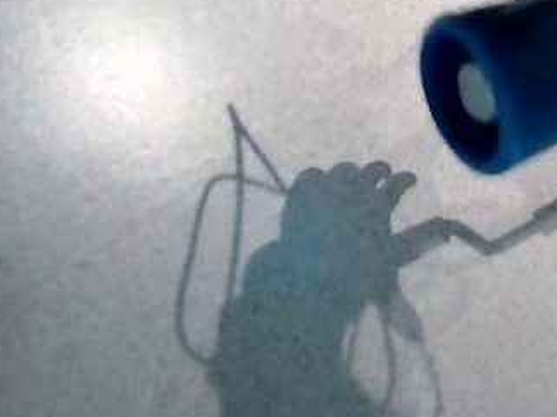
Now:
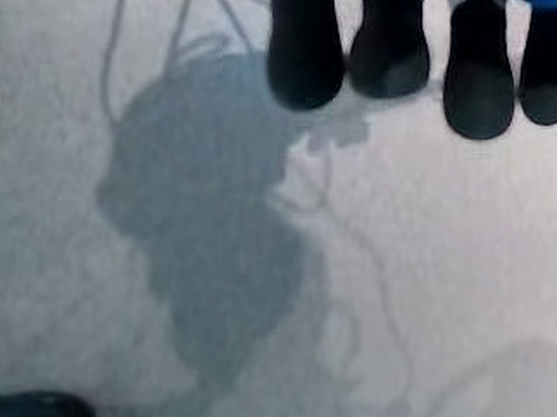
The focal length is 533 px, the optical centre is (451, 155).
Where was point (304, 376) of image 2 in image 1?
out of view
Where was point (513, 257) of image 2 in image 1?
out of view
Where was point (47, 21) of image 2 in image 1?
[73, 329]
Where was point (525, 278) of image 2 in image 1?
out of view
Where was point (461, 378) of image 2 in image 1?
out of view
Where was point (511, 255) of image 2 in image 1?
out of view
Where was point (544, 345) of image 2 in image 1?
out of view
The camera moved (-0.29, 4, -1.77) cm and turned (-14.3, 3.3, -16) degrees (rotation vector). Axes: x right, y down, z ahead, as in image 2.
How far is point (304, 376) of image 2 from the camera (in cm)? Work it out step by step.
Match in image 1: out of view, so can't triangulate
Estimated depth ≈ 46.1 cm
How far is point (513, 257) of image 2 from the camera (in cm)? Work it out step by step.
Match in image 1: out of view, so can't triangulate
Estimated depth ≈ 55.5 cm
